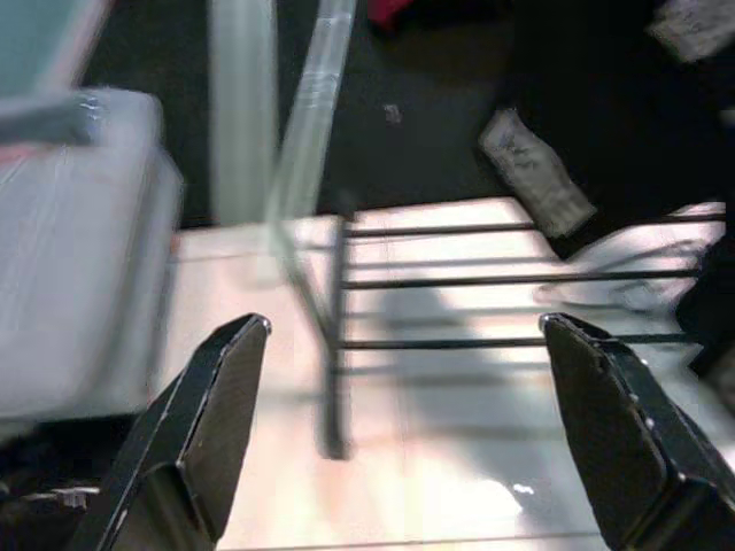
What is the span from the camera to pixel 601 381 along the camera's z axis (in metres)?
0.086

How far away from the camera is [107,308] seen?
0.571m

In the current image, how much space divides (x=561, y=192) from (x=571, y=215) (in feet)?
0.092

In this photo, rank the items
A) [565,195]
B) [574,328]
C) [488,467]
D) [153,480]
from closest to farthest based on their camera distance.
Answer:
[153,480] → [574,328] → [565,195] → [488,467]

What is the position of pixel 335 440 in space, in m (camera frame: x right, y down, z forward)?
(-0.059, 0.274, 0.766)

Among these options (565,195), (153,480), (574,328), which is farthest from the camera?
(565,195)

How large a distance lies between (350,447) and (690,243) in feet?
2.420

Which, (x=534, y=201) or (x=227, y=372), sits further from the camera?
(x=534, y=201)

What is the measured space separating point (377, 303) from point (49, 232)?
20.52 inches

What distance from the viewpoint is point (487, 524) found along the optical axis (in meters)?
0.699

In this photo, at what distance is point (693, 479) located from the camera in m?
0.065

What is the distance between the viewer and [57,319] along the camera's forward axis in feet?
1.752

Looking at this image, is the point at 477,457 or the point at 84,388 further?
the point at 477,457

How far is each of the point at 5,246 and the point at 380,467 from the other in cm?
60.9

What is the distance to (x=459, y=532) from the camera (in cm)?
69.6

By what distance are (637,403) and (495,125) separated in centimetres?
52.6

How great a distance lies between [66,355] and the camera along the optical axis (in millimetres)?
523

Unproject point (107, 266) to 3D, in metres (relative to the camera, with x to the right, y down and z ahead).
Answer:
(-0.335, -0.008, 0.590)

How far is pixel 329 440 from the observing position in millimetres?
770

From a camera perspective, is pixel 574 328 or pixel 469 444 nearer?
pixel 574 328

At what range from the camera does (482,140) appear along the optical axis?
583mm

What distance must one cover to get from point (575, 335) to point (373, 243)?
0.858 meters

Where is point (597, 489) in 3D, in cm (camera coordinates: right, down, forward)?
(4.1, 4.0, 8.5)
